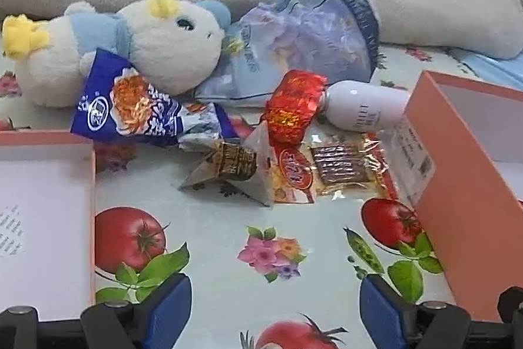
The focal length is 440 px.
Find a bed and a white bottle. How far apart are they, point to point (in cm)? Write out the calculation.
Bed: at (295, 259), depth ≈ 38.1 cm
White bottle: at (365, 105), depth ≈ 50.2 cm
Gap in the image plane ≈ 17.8 cm
Depth gap = 50.2 − 38.1 = 12.1 cm
Distance = √(gap in the image plane² + depth gap²) = √(17.8² + 12.1²) = 21.5 cm
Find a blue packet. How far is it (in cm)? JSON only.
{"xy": [128, 107], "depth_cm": 38.7}
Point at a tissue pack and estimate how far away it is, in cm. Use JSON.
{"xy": [313, 35], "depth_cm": 52.1}
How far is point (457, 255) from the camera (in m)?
0.389
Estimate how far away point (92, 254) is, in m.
0.306
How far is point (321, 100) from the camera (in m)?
0.507
